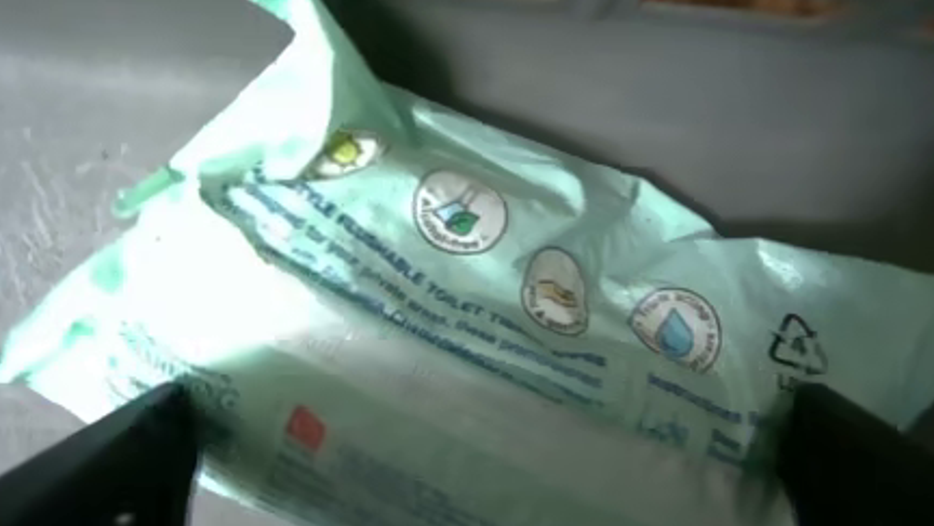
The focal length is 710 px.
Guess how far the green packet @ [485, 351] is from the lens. 8.9cm.
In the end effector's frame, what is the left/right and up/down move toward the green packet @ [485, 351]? 0.1cm to the right and 1.3cm up.
